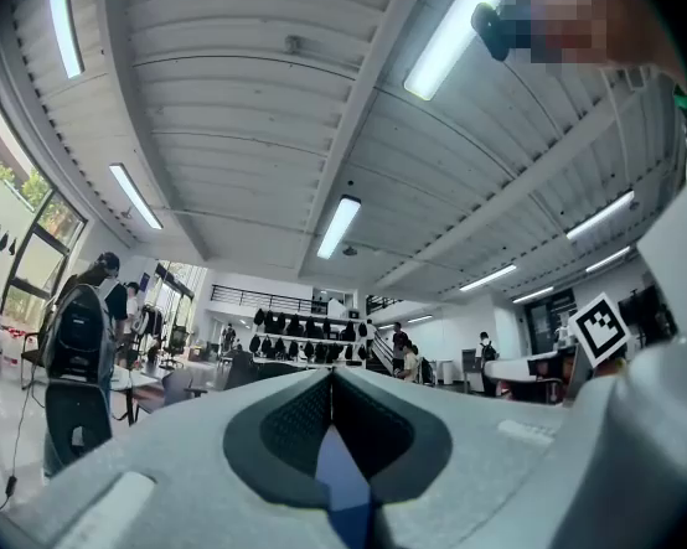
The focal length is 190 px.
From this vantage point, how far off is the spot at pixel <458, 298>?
Looks like 511.7 centimetres.
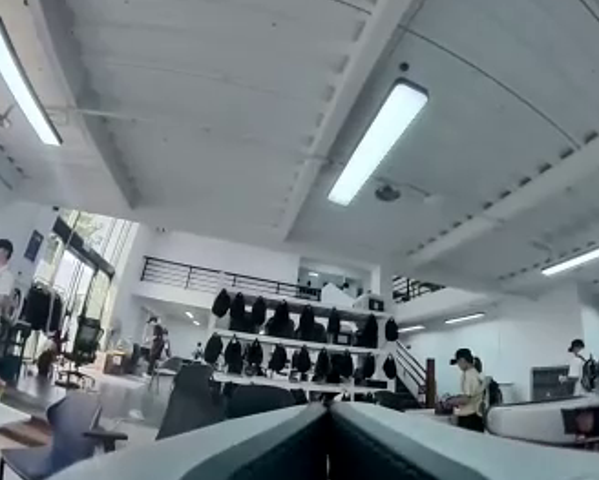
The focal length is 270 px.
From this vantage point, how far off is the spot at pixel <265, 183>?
Looks like 281.5 centimetres.
